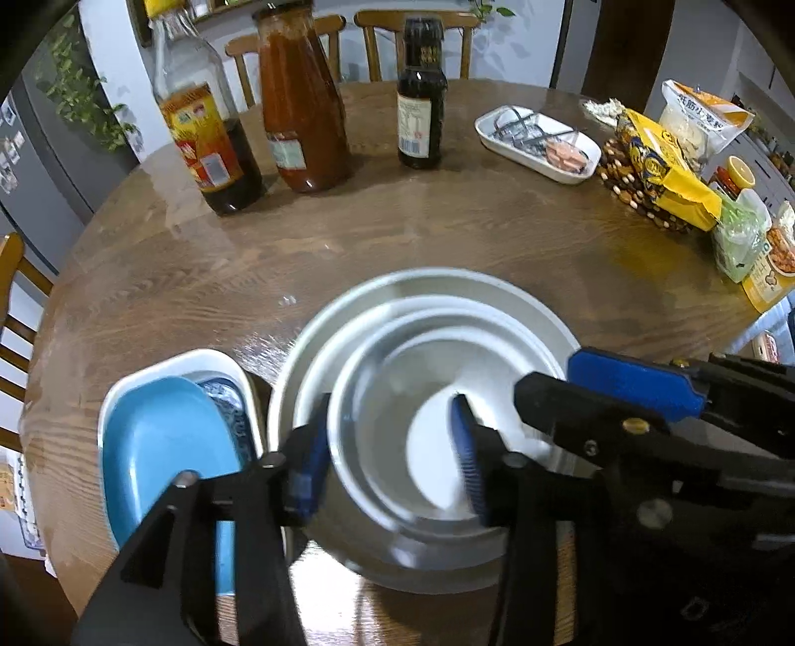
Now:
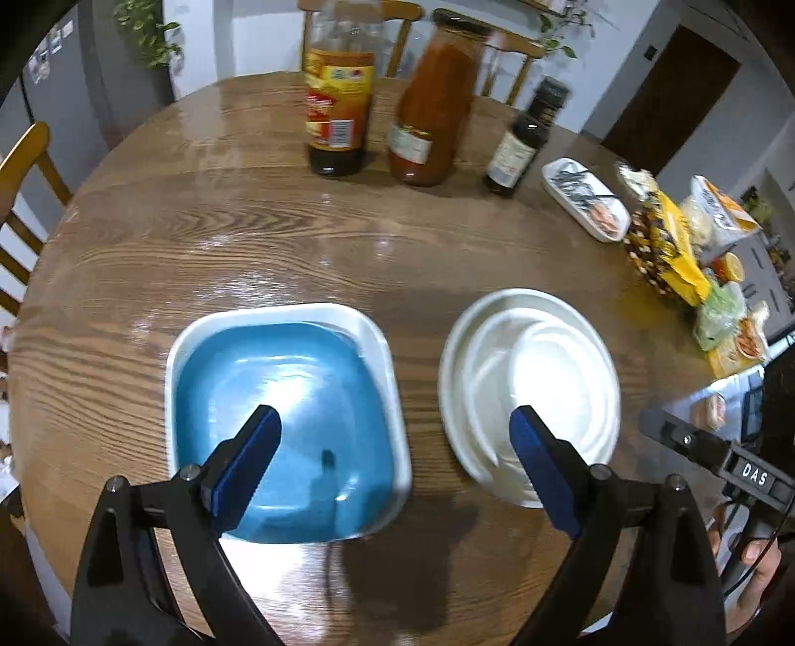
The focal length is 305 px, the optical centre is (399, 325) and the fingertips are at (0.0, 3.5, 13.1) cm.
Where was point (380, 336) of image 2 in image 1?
[243, 377]
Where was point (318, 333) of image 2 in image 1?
[185, 385]
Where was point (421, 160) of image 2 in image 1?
[304, 164]
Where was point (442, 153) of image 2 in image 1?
[325, 148]
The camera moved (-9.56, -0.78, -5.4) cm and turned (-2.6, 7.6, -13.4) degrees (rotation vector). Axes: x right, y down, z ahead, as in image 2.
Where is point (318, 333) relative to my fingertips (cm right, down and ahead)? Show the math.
Match in image 1: (185, 385)
Lens distortion: too large to triangulate
Estimated depth ≈ 17.8 cm
Right of the camera = (x - centre x) · depth / focal length = (318 - 399) · 17.8 / 305 = -4.7 cm
Down from the camera = (y - centre y) · depth / focal length = (333 - 325) · 17.8 / 305 = 0.5 cm
Offset = (right, down, depth) - fingertips = (-4.7, 0.5, 17.8) - (0.0, 3.5, 13.1) = (-4.7, -3.0, 4.7) cm
Between the fingers? no
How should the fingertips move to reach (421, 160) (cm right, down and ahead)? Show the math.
Match in image 1: (304, 164)
Lens distortion: too large to triangulate
Estimated depth ≈ 26.3 cm
Right of the camera ≈ 2.1 cm
Down from the camera ≈ -15.8 cm
Offset = (right, down, depth) - fingertips = (2.1, -15.8, 26.3) - (0.0, 3.5, 13.1) = (2.1, -19.3, 13.2) cm
Between the fingers? no
